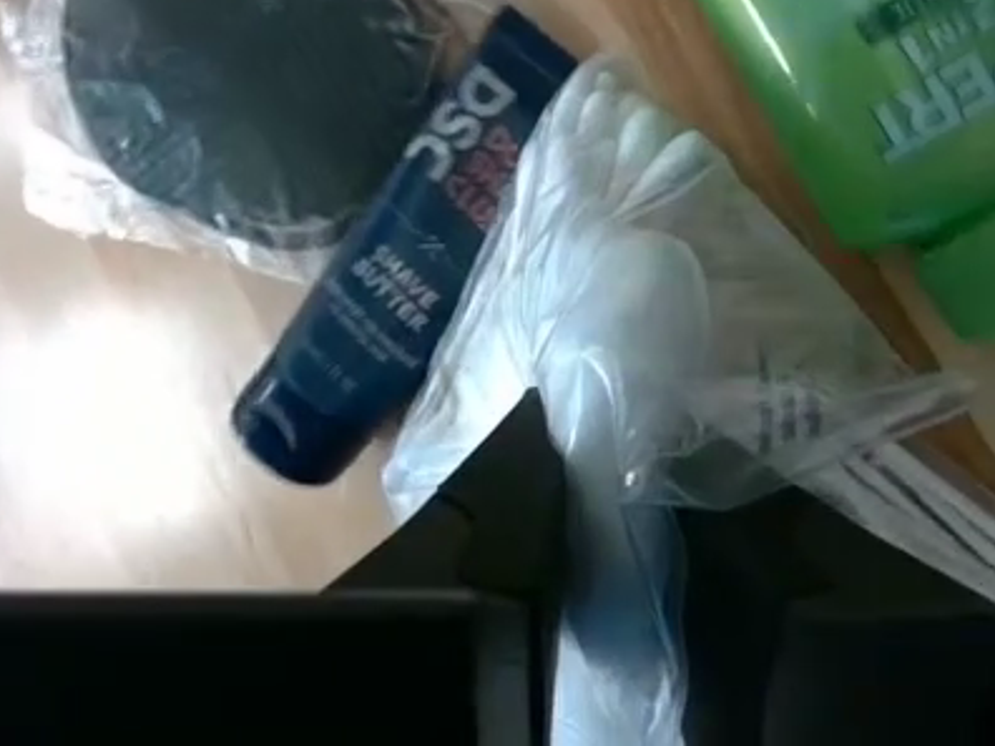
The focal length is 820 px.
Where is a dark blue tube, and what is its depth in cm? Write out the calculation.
Position in the image: (342, 378)
Endpoints: (275, 472), (560, 48)
Span in pixels = sqrt((560 - 275)^2 + (472 - 48)^2) = 511 px
True span ≈ 10.2 cm
Depth = focal length * true span / span in pixels = 820 * 10.2 / 511 = 16.4 cm
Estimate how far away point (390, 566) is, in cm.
6.2
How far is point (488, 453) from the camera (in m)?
0.084
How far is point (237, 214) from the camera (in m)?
0.188
